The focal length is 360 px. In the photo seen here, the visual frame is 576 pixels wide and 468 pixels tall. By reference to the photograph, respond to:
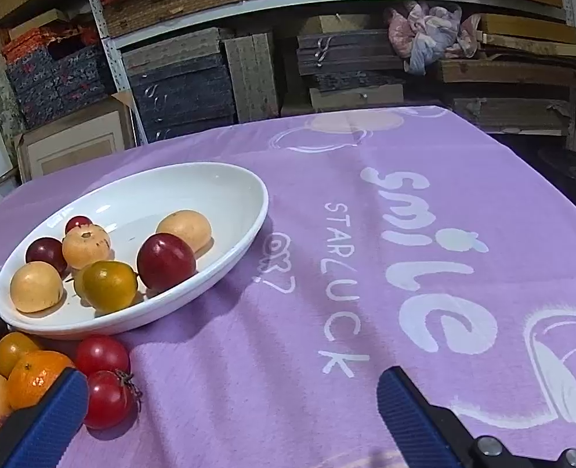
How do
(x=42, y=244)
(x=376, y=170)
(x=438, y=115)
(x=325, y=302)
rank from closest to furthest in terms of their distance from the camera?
(x=325, y=302), (x=42, y=244), (x=376, y=170), (x=438, y=115)

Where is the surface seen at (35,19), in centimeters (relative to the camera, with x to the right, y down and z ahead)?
(-111.4, -107.5, 114.0)

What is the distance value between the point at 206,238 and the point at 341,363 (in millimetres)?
147

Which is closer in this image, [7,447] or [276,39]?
[7,447]

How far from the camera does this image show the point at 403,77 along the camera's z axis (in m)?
1.196

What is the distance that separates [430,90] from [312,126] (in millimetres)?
885

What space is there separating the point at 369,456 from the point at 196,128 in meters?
1.402

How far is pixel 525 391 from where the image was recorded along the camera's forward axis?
147 millimetres

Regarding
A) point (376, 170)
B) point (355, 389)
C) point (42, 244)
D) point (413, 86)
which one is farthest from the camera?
point (413, 86)

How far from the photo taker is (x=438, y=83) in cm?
117.1

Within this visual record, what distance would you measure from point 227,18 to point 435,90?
833mm

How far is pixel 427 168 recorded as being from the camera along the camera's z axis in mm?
384

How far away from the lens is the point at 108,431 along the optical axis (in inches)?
6.10

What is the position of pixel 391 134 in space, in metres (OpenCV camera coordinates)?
(0.154, -0.146, 0.495)

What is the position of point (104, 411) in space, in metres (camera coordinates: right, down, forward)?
(-0.091, 0.089, 0.146)

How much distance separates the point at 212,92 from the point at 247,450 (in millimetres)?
1350

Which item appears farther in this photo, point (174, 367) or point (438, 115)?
point (438, 115)

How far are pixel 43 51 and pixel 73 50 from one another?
162 mm

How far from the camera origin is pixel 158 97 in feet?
4.244

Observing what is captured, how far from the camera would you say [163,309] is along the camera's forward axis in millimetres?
200

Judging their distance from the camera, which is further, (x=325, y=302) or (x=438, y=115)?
(x=438, y=115)

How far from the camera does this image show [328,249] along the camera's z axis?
0.271 meters

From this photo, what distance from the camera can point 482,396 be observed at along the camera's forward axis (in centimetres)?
15.0
